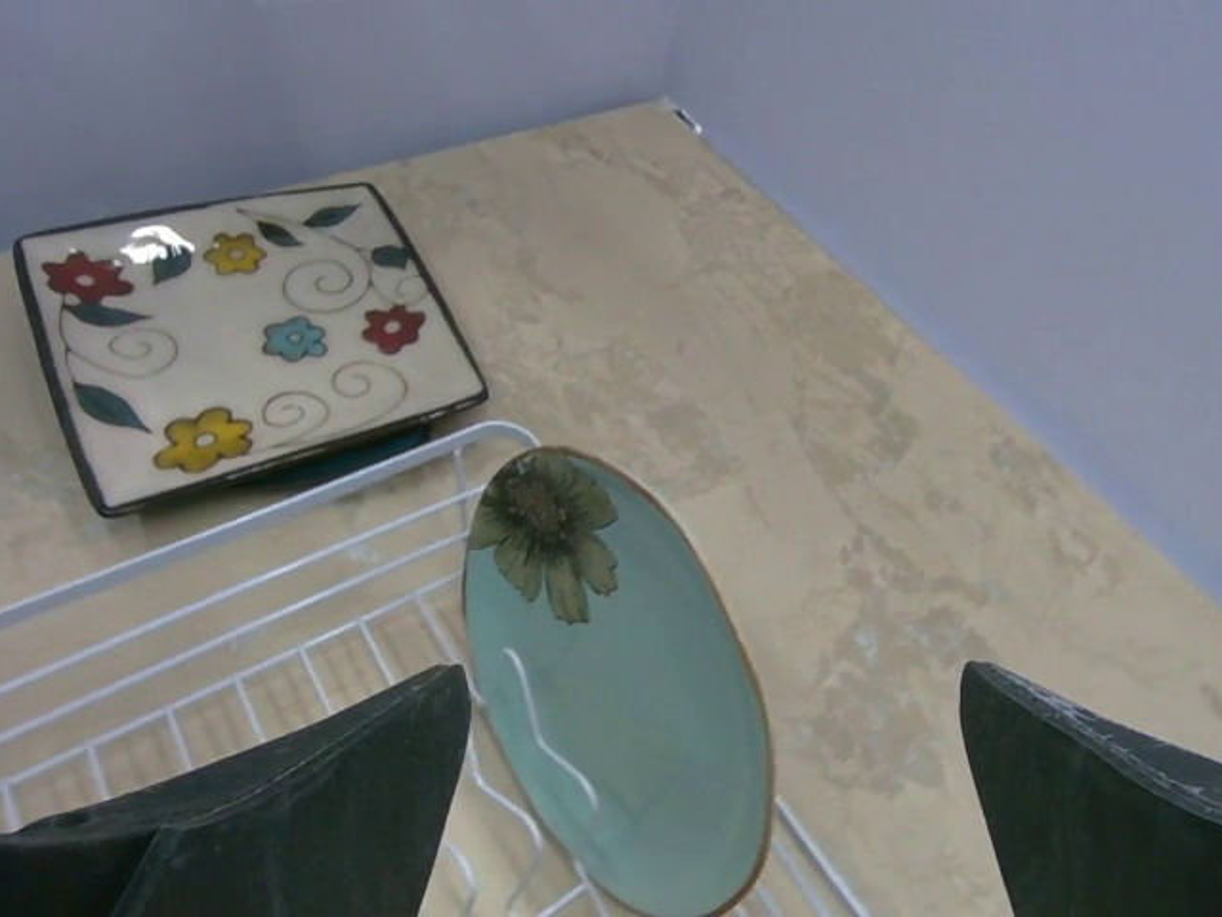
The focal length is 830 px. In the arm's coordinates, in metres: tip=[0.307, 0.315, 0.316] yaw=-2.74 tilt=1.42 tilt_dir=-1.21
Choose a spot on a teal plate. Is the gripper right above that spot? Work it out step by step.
Teal plate: pixel (589, 591)
Spot straight below the gripper: below the image
Gap right in the image ≈ -0.012 m
Gap up in the image ≈ 0.117 m
Image right, in the arm's axes = (cos(yaw), sin(yaw)) = (cos(-2.74), sin(-2.74)) = (-0.920, -0.391)
Image up, in the arm's axes = (-sin(yaw), cos(yaw)) = (0.391, -0.920)
Move = gap right × image right + gap up × image up = -0.012 × (-0.920, -0.391) + 0.117 × (0.391, -0.920) = (0.057, -0.103) m
Goal = tip + move = (0.307, 0.315) + (0.057, -0.103) = (0.364, 0.212) m
Distance to move = √(0.057² + (-0.103)²) = 0.118 m
Lined up (within 0.02 m)? 0.118 ≥ 0.02, so no
